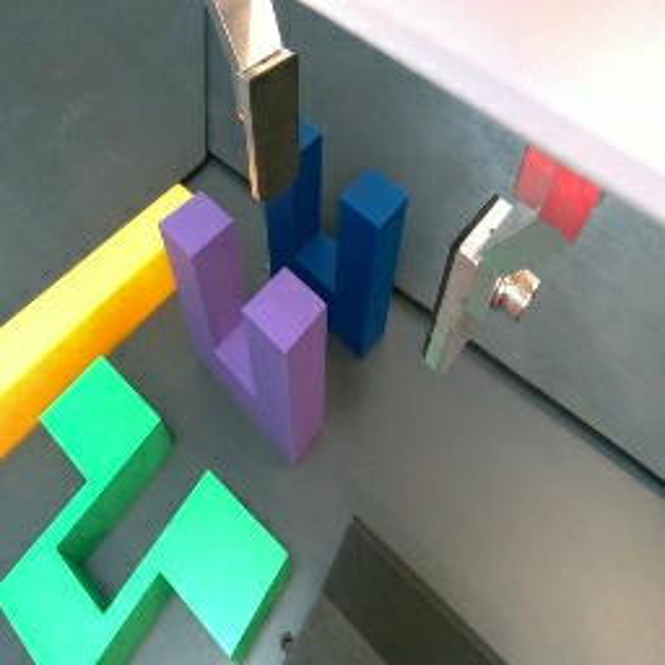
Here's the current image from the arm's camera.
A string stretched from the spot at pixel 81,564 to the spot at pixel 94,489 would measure 0.04 m.
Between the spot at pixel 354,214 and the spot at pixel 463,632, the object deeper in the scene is the spot at pixel 354,214.
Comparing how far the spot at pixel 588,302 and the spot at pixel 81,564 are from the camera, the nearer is the spot at pixel 81,564.
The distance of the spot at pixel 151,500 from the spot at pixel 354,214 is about 0.18 m.
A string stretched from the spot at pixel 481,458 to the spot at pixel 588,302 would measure 0.11 m.
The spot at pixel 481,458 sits 0.28 m from the camera.
